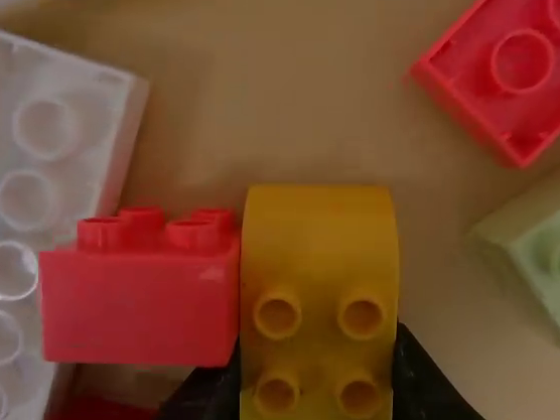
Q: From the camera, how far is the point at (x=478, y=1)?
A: ~7.6 centimeters
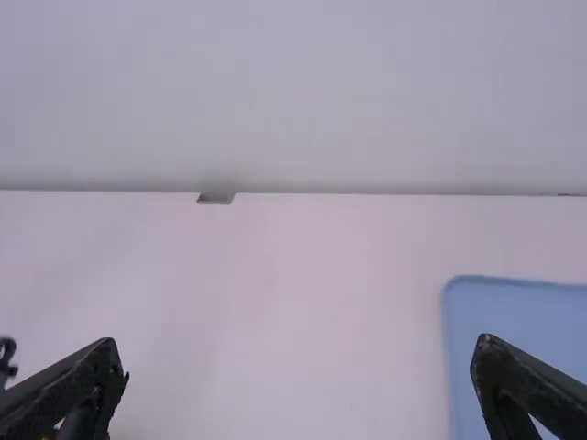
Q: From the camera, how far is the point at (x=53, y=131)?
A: ~63.2 centimeters
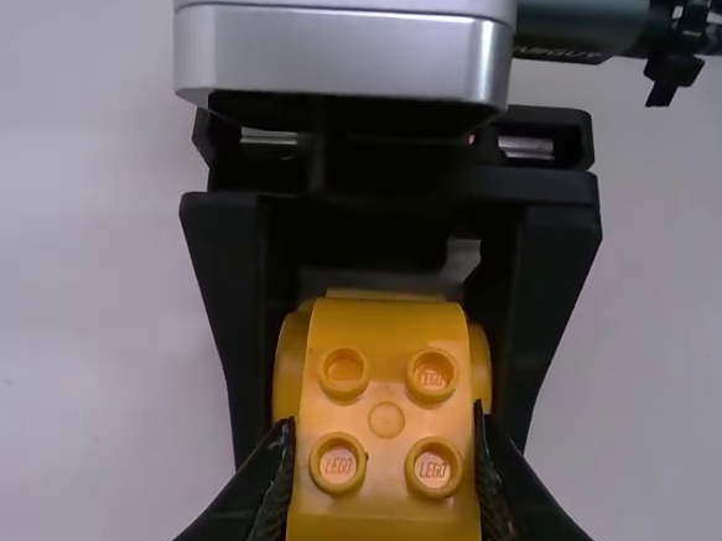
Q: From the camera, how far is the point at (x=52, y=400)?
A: ~14.5 centimeters
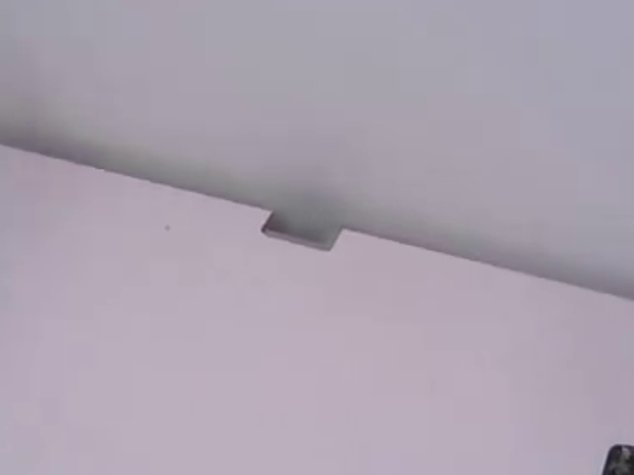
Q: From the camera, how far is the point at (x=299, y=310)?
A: ~51.2 centimeters
